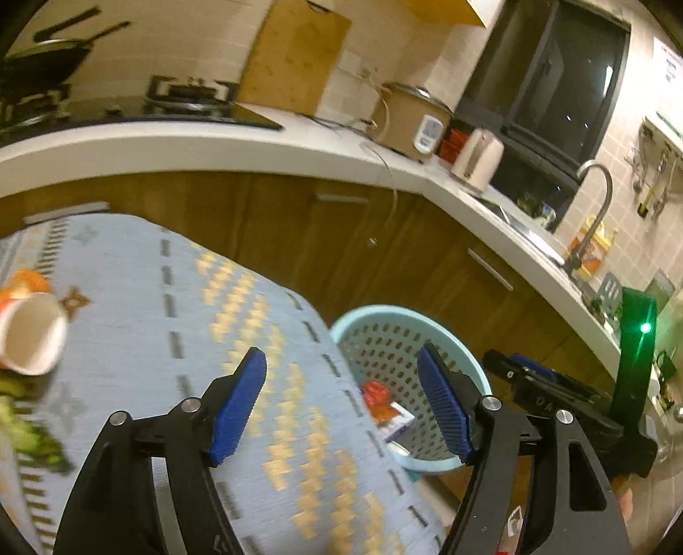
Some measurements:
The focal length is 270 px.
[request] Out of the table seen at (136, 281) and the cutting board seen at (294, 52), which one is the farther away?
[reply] the cutting board
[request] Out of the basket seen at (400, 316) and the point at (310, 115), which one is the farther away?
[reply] the point at (310, 115)
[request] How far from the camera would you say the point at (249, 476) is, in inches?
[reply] approximately 5.1in
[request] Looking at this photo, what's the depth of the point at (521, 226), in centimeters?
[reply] approximately 87.1cm
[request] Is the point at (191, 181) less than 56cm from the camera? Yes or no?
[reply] yes
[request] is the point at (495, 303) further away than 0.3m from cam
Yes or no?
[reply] yes
